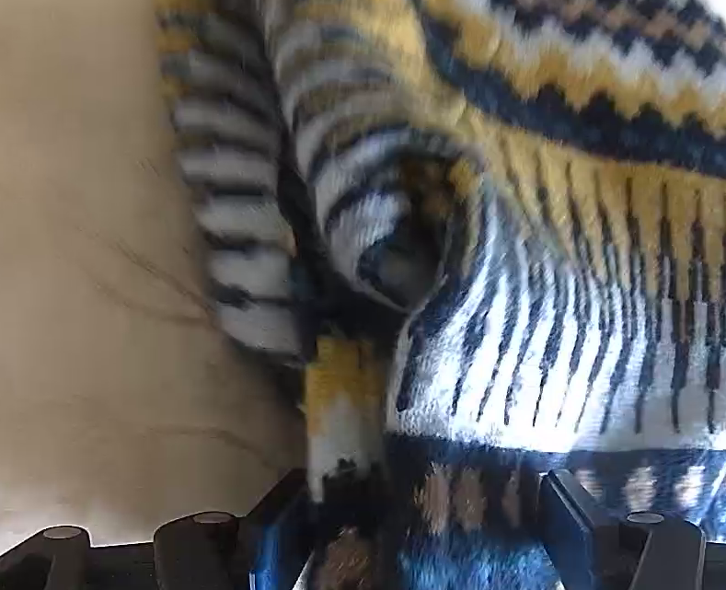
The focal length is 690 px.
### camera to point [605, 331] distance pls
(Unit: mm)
Roughly 153 mm.

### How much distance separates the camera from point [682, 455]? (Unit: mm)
Close to 160 mm.

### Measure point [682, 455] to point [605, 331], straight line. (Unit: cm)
I get 4.2 cm.

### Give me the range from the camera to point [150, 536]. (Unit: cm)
Roughly 13.1 cm from the viewpoint.

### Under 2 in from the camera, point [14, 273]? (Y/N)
N

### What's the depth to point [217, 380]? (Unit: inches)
5.7 in, roughly.

